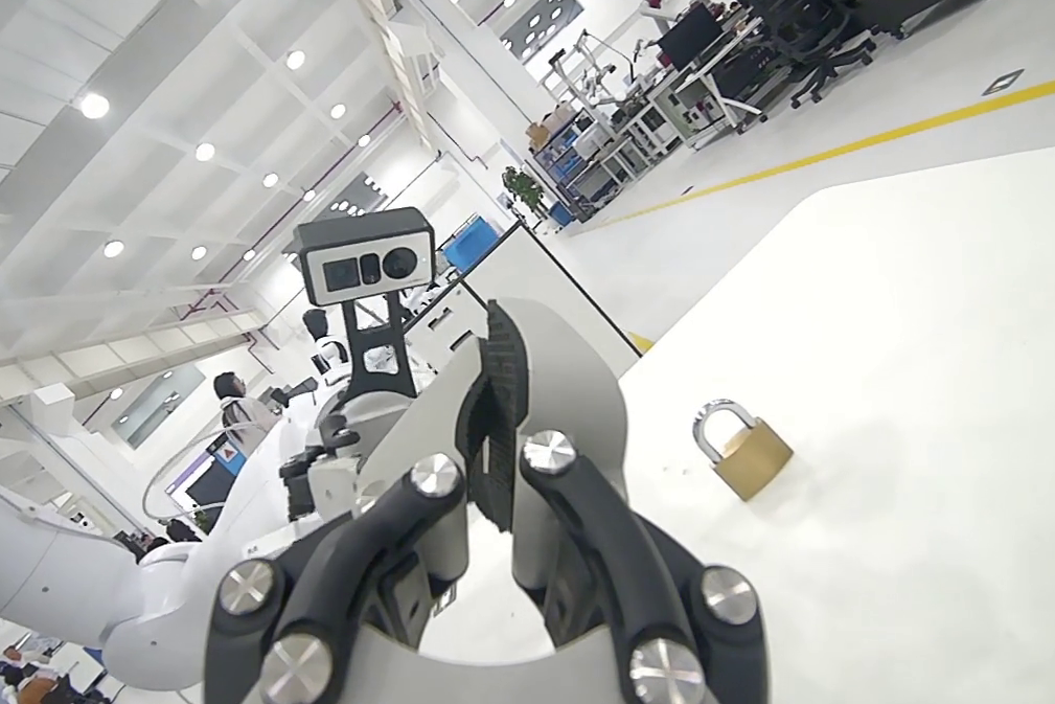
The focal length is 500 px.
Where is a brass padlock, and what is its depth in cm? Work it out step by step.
Location: (755, 456)
Edge pixels: (713, 467), (761, 419)
Size in pixels = sqrt((761 - 713)^2 + (467 - 419)^2) = 68 px
Actual size: about 4.3 cm
Distance from the camera = focal length * actual size / size in pixels = 500 * 4.3 / 68 = 31.6 cm
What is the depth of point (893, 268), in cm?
36.8
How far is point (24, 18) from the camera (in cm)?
249.4
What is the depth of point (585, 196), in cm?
578.1
